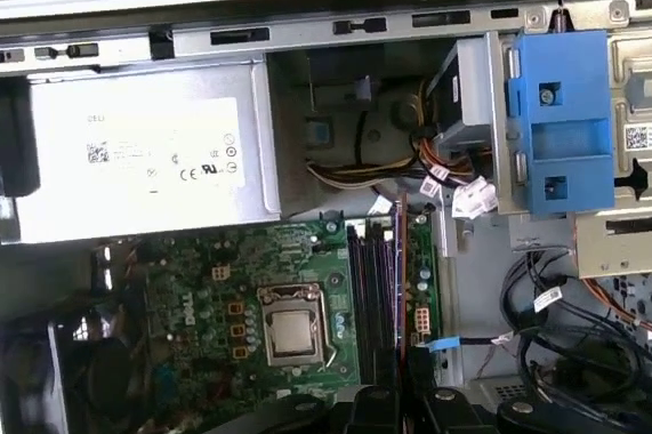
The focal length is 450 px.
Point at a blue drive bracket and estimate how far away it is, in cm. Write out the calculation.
Pixel: (560, 99)
Edges: (555, 34), (565, 212)
Span in pixels = √((565 − 555)² + (212 − 34)²) = 178 px
Actual span ≈ 8.1 cm
Depth = focal length × actual span ÷ span in pixels = 450 × 8.1 ÷ 178 = 20.5 cm
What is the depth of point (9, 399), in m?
0.22
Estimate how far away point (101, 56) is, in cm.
20.4
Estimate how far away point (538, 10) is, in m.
0.20
